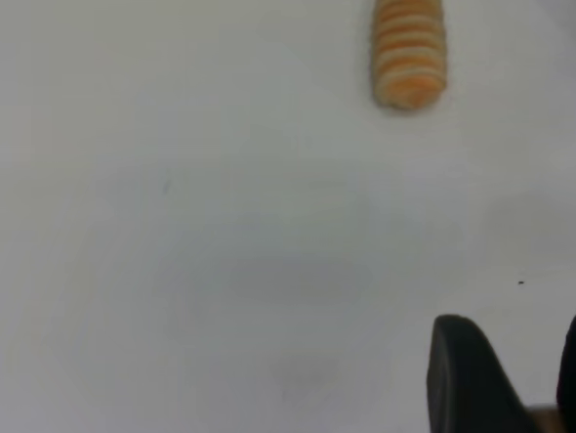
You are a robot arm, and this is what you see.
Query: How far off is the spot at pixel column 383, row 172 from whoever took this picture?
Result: 506 millimeters
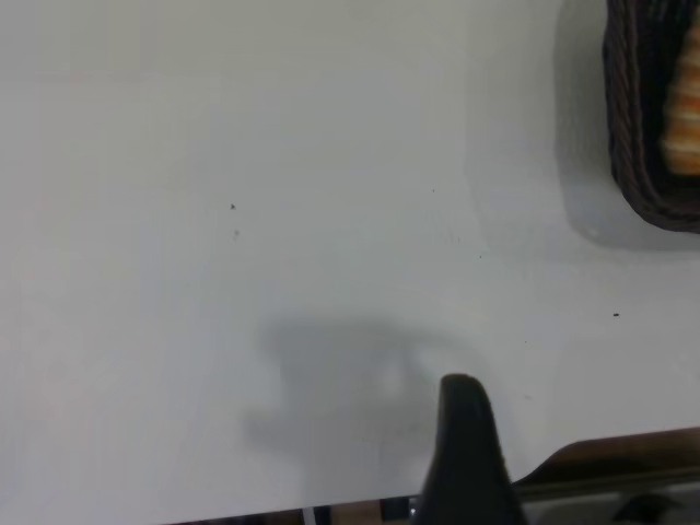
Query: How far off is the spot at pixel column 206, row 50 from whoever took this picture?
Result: 519 millimeters
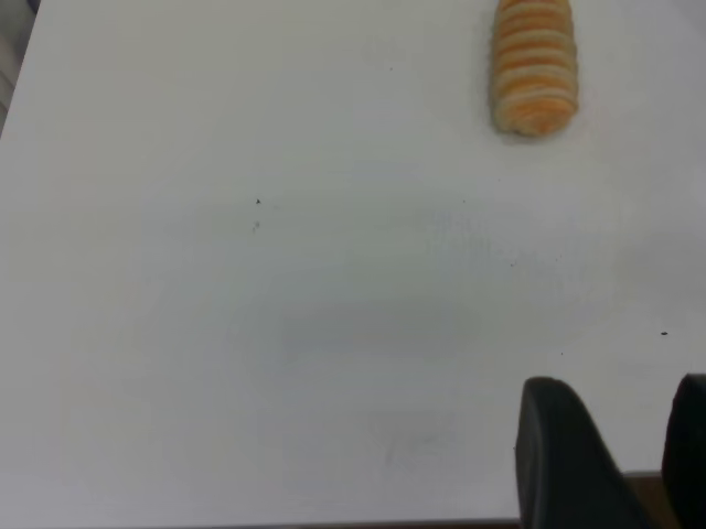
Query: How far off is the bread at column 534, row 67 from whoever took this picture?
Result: 508 millimeters
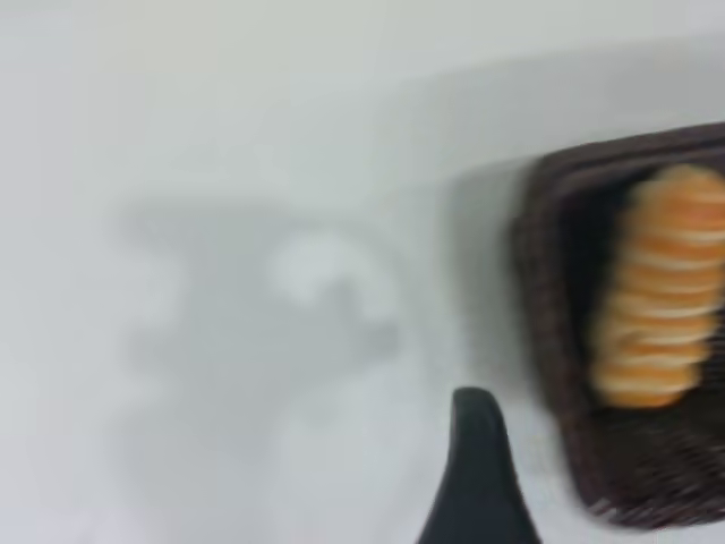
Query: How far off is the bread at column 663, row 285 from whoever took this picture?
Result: 379 millimeters
